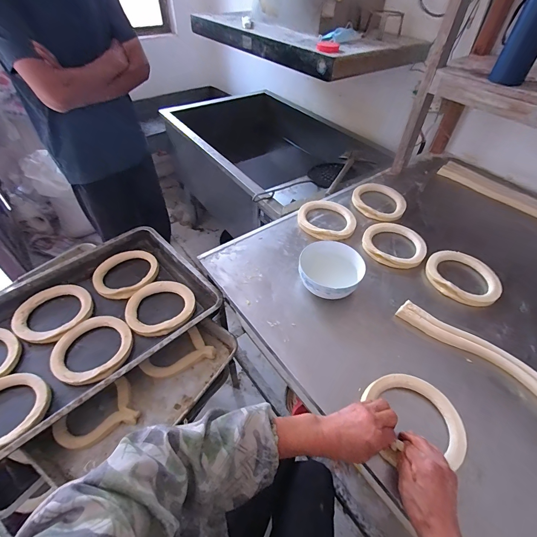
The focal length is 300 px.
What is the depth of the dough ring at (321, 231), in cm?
91.8
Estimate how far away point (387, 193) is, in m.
0.949
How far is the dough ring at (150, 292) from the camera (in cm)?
77.9
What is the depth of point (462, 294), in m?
0.746
